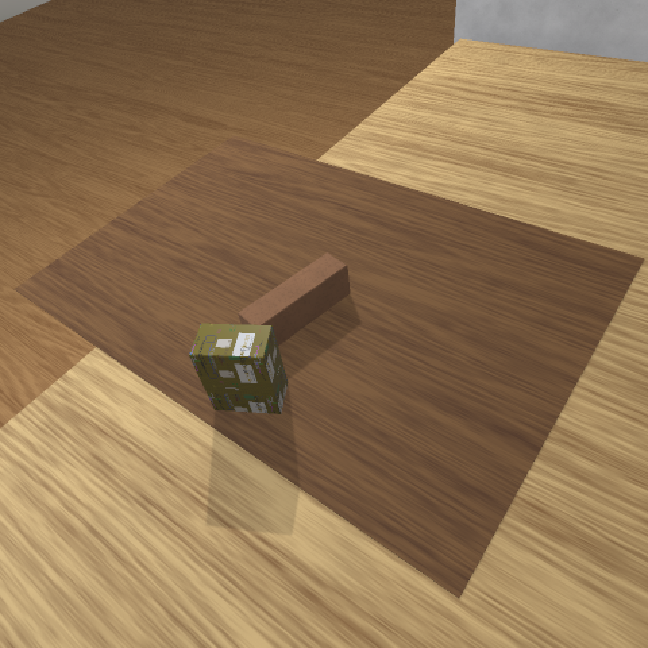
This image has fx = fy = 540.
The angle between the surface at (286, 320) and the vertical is 0 deg.
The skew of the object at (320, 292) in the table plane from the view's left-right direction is 42 deg.
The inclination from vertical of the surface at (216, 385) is 0 deg.
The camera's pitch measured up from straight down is 43 deg.
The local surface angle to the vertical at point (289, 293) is 89 deg.
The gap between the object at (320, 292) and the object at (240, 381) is 2.9 cm.
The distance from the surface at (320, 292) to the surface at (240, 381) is 13.1 cm.
